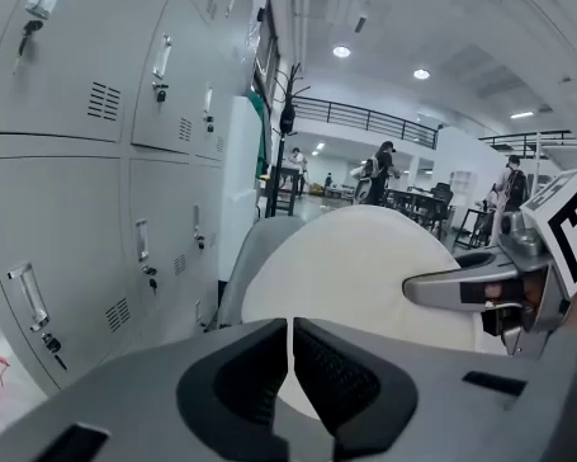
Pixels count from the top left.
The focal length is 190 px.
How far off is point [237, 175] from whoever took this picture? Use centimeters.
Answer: Roughly 95.3 centimeters from the viewpoint.
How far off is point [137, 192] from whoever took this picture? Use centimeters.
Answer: Roughly 37.9 centimeters from the viewpoint.
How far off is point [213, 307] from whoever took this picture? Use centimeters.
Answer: Roughly 105.0 centimeters from the viewpoint.
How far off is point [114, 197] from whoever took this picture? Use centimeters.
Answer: Roughly 31.2 centimeters from the viewpoint.
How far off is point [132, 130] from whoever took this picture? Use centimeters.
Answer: Roughly 31.4 centimeters from the viewpoint.
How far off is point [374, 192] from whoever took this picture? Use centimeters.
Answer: Roughly 339.1 centimeters from the viewpoint.
